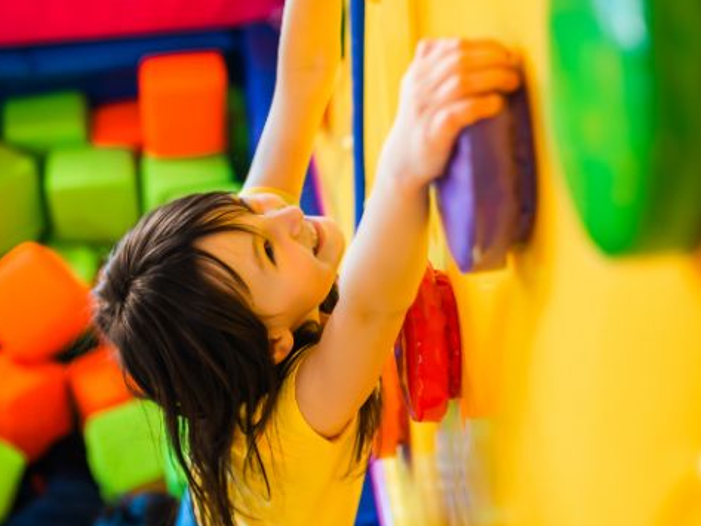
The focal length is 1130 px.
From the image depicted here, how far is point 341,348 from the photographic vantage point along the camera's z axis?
66 cm

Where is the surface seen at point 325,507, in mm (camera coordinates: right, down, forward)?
(-18, 173, 807)

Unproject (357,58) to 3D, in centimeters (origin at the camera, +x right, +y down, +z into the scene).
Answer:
(1, -19, 103)

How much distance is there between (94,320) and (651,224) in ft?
1.80

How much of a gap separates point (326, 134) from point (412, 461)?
1.83 ft

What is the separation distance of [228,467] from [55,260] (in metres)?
0.99

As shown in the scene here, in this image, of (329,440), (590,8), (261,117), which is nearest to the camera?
(590,8)

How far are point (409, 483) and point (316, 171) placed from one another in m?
0.62

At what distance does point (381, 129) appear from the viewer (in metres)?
0.96

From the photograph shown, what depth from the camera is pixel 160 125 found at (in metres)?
1.80

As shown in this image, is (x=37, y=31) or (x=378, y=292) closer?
(x=378, y=292)

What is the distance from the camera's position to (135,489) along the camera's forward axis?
5.04 ft

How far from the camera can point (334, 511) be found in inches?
32.1

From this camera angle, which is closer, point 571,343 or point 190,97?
point 571,343

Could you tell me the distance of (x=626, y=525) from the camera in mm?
451

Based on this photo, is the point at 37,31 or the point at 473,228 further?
the point at 37,31

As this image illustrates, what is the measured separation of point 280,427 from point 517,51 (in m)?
0.34

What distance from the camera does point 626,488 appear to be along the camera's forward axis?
0.45 meters

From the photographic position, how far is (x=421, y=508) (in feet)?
3.25

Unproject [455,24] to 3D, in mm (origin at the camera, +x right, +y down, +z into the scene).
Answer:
(60, -136, 640)

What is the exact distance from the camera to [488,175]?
0.47 metres

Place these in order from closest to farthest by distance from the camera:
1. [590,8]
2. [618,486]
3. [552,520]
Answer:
[590,8]
[618,486]
[552,520]

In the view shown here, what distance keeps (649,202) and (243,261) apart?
425 mm
